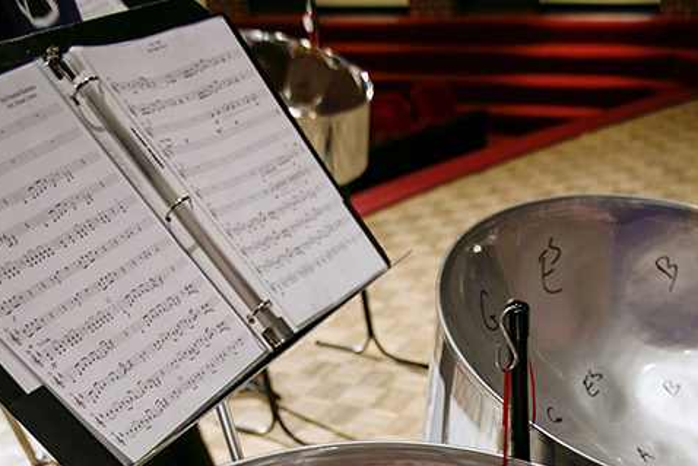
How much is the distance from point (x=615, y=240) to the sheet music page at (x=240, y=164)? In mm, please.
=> 355 mm
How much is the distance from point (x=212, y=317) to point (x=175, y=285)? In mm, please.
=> 39 mm
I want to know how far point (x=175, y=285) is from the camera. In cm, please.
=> Roughly 75.6 cm from the viewpoint.
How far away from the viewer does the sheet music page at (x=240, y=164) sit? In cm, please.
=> Roughly 81.3 cm from the viewpoint.
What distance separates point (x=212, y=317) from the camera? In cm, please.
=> I'd say 77.4 cm.
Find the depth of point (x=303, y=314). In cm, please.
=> 83.2 cm, roughly.
